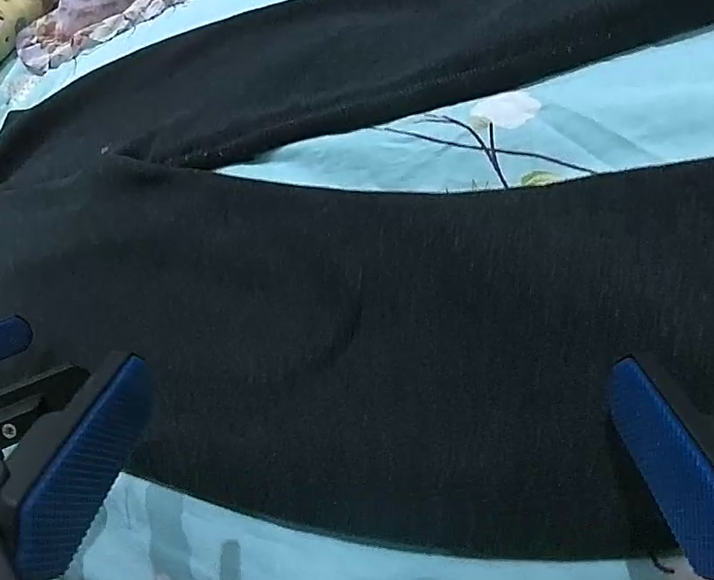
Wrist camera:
Q1. Range to the pants at column 475, row 305? Roughly is fine.
A1. 167 mm.

